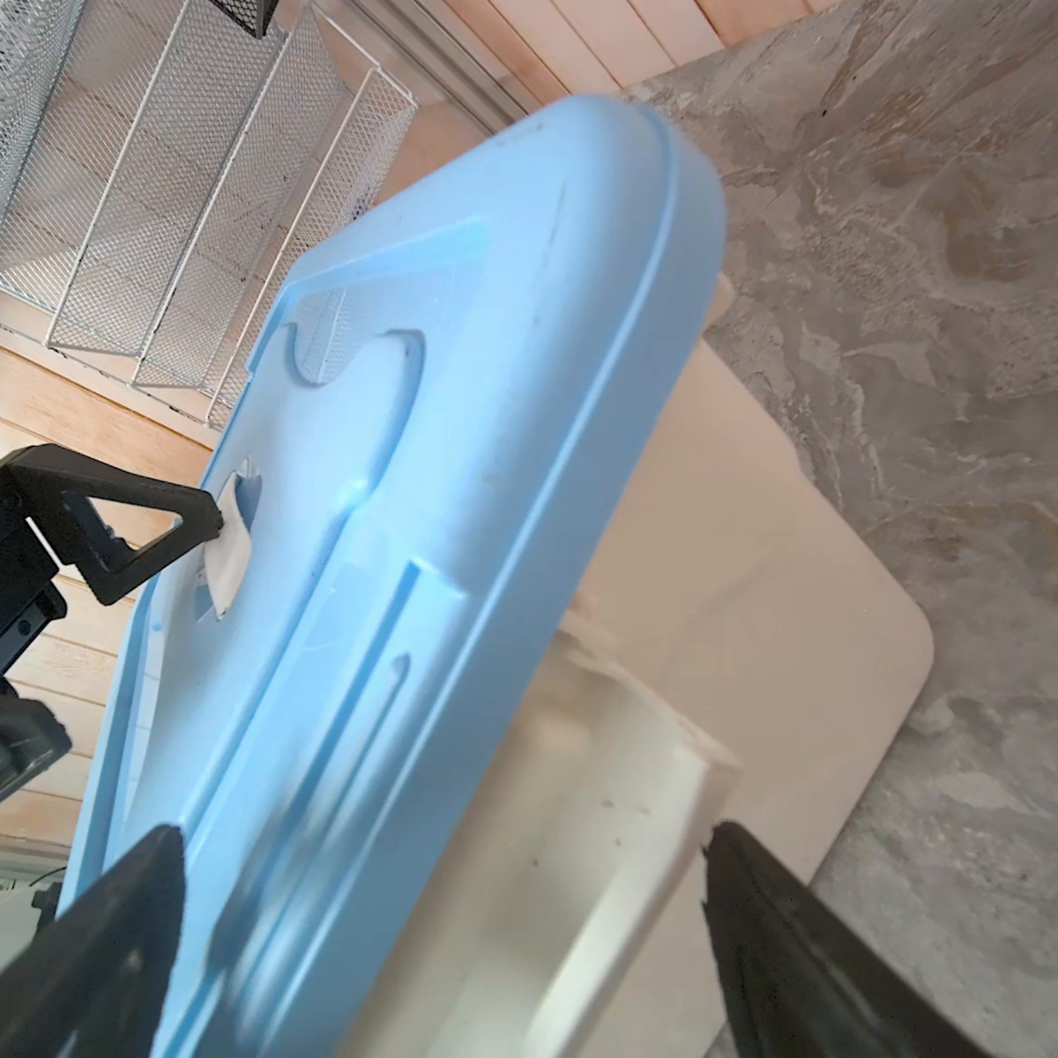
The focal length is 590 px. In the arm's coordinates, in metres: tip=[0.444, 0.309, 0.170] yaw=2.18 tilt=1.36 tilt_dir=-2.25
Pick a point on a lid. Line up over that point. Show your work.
Lid: pixel (480, 332)
Going straight down, the gripper lands at: (436, 855)
Gap right in the image ≈ 0.051 m
Gap up in the image ≈ 0.050 m
Image right, in the arm's axes = (cos(yaw), sin(yaw)) = (cos(2.18), sin(2.18)) = (-0.572, 0.820)
Image up, in the arm's axes = (-sin(yaw), cos(yaw)) = (-0.820, -0.572)
Move = gap right * image right + gap up * image up = 0.051 * (-0.572, 0.820) + 0.050 * (-0.820, -0.572) = (-0.070, 0.013) m
Goal = tip + move = (0.444, 0.309) + (-0.070, 0.013) = (0.374, 0.322) m
Length of the move = sqrt((-0.070)^2 + 0.013^2) = 0.071 m
Lined up before moving (within 0.02 m)? 0.071 >= 0.02, so no
